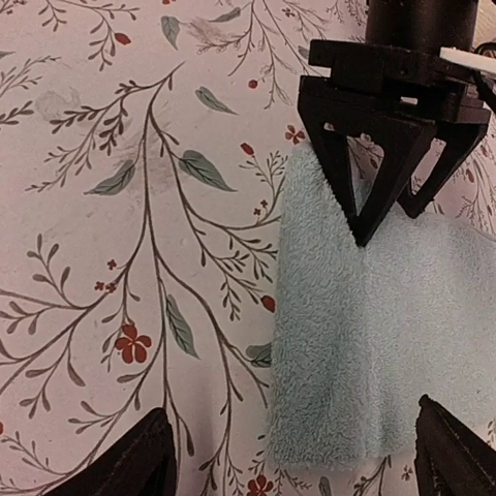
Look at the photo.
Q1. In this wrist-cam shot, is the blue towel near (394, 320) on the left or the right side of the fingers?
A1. right

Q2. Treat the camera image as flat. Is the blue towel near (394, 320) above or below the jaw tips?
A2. above

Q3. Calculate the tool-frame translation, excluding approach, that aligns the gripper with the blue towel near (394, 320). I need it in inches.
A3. right: 2.3in, down: 1.3in

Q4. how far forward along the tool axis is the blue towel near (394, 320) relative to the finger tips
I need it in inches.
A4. ~3.6in

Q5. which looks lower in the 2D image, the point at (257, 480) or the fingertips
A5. the point at (257, 480)

